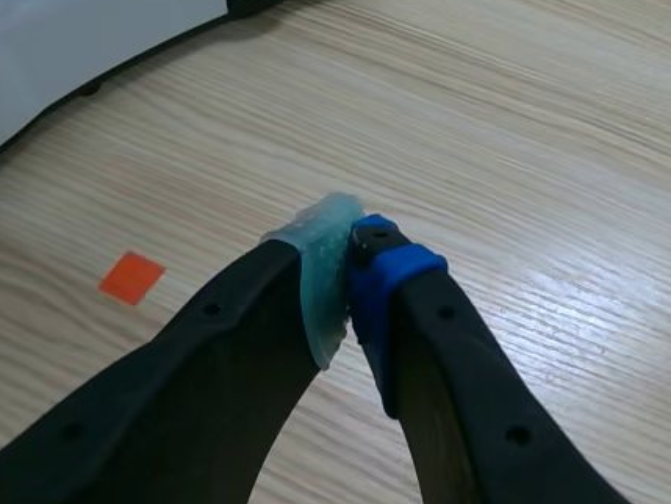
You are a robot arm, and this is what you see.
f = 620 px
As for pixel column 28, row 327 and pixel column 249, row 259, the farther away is pixel column 28, row 327.
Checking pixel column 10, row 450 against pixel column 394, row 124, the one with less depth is pixel column 10, row 450.
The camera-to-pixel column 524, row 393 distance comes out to 7.3 centimeters.
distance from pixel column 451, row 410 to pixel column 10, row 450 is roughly 4.7 centimeters
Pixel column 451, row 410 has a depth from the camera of 7.3 centimeters.
